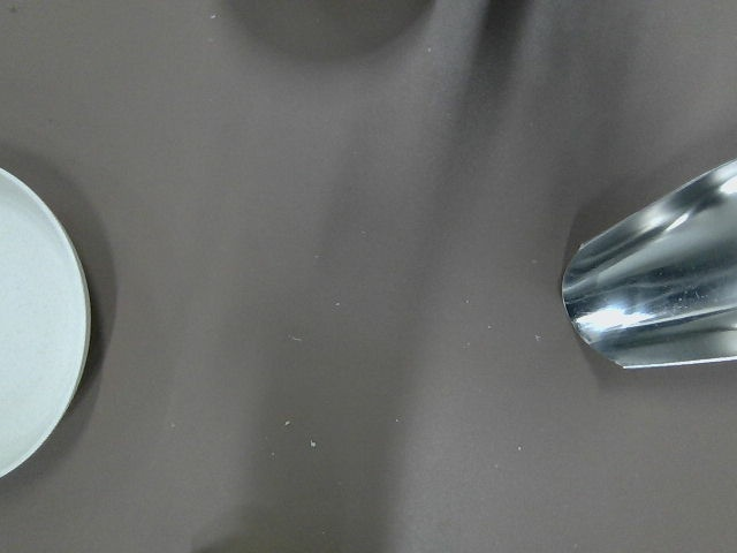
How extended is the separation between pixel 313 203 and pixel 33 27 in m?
0.212

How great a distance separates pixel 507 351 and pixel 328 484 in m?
0.130

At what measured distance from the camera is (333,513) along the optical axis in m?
0.313

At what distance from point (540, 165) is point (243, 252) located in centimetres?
18.0

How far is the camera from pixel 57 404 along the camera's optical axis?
0.319 m

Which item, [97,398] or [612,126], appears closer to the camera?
[612,126]

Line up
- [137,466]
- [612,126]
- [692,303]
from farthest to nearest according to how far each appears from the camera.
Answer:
[137,466], [612,126], [692,303]

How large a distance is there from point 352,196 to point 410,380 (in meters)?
0.113

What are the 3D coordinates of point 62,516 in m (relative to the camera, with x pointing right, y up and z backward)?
(-0.191, -0.151, -0.330)

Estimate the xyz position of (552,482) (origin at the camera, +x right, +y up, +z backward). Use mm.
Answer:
(103, -117, -300)

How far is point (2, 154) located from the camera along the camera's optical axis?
33.5cm

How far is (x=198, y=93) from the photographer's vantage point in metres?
0.322

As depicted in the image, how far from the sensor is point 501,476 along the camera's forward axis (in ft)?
0.995

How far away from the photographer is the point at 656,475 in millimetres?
295

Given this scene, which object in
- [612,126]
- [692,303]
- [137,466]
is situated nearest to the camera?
[692,303]

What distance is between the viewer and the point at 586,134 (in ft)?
0.983

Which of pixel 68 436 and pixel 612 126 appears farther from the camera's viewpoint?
pixel 68 436

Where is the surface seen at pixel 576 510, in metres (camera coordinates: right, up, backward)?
(0.116, -0.133, -0.299)

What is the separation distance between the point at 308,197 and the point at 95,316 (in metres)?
0.152

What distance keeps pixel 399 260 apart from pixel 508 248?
2.47 inches

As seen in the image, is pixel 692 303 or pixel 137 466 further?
pixel 137 466

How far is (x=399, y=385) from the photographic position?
0.309m

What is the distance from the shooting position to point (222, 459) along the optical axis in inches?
12.59
